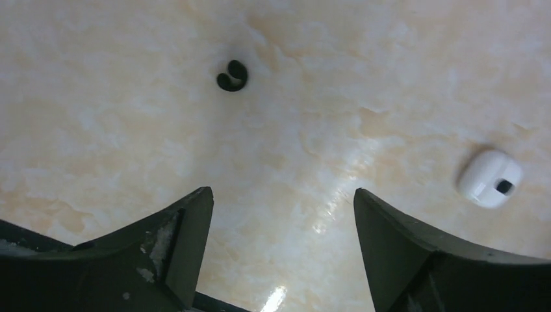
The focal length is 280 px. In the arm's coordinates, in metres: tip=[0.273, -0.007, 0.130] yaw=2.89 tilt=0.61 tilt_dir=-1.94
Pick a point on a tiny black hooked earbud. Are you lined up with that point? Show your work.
Tiny black hooked earbud: pixel (238, 73)
Spot straight below the gripper: (270, 145)
Error right in the image ≈ -0.027 m
Error up in the image ≈ 0.063 m
Image right, in the arm's axes = (cos(yaw), sin(yaw)) = (cos(2.89), sin(2.89)) = (-0.969, 0.249)
Image up, in the arm's axes = (-sin(yaw), cos(yaw)) = (-0.249, -0.969)
Move = error right · image right + error up · image up = -0.027 · (-0.969, 0.249) + 0.063 · (-0.249, -0.969) = (0.010, -0.068) m
Goal = tip + move = (0.273, -0.007) + (0.010, -0.068) = (0.283, -0.075) m
Distance to move = √(0.010² + (-0.068)²) = 0.069 m
Lined up (within 0.02 m)? 0.069 ≥ 0.02, so no
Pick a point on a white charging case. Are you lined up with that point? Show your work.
White charging case: pixel (490, 179)
Spot straight below the gripper: (270, 145)
Error right in the image ≈ 0.199 m
Error up in the image ≈ -0.027 m
Image right, in the arm's axes = (cos(yaw), sin(yaw)) = (cos(2.89), sin(2.89)) = (-0.969, 0.249)
Image up, in the arm's axes = (-sin(yaw), cos(yaw)) = (-0.249, -0.969)
Move = error right · image right + error up · image up = 0.199 · (-0.969, 0.249) + (-0.027) · (-0.249, -0.969) = (-0.186, 0.076) m
Goal = tip + move = (0.273, -0.007) + (-0.186, 0.076) = (0.087, 0.069) m
Distance to move = √((-0.186)² + 0.076²) = 0.201 m
Lined up (within 0.02 m)? 0.201 ≥ 0.02, so no
